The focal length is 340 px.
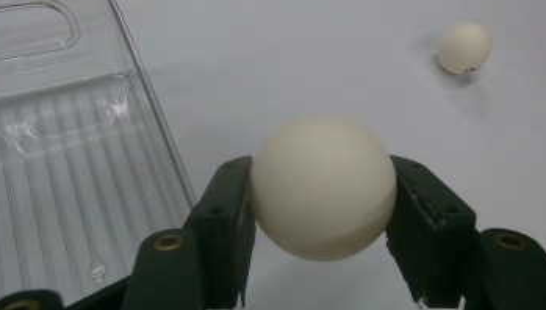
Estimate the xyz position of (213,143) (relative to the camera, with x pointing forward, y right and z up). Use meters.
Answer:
(0.220, -0.038, 0.007)

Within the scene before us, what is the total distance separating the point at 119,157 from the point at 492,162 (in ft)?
0.85

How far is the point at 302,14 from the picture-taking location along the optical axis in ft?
0.96

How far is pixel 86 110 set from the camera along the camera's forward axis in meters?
0.22

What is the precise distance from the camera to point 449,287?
6.3 cm

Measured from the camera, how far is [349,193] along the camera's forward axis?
2.73 inches

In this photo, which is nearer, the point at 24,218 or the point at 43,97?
the point at 24,218

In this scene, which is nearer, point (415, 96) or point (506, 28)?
point (415, 96)

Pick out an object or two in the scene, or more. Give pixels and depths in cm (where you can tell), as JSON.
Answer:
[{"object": "clear box", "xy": [55, 155]}, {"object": "cream ping-pong ball", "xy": [323, 188], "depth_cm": 6.9}]

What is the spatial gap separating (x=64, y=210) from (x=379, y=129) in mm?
205

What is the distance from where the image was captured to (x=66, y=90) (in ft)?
0.73

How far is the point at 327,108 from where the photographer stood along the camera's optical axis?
247 millimetres

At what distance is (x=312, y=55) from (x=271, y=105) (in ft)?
0.20

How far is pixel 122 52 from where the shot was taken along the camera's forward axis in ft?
0.80

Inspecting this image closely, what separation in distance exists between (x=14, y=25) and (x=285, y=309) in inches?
10.13

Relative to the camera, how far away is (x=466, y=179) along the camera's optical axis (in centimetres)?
23.5

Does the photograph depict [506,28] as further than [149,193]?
Yes

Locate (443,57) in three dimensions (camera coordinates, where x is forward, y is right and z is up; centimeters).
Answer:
(27.3, 13.9, 8.0)
